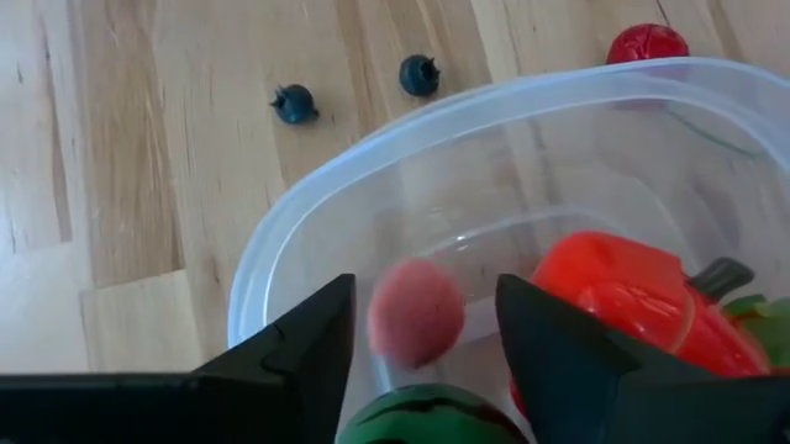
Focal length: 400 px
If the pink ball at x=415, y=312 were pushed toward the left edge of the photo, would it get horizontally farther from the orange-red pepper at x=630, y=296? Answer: yes
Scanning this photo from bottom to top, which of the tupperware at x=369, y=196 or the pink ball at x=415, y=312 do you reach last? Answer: the tupperware
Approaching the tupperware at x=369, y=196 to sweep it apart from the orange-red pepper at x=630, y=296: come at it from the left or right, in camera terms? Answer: right
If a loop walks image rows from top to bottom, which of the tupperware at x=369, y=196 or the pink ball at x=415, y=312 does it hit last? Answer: the pink ball
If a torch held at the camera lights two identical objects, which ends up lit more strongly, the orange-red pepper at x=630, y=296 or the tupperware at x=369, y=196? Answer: the orange-red pepper
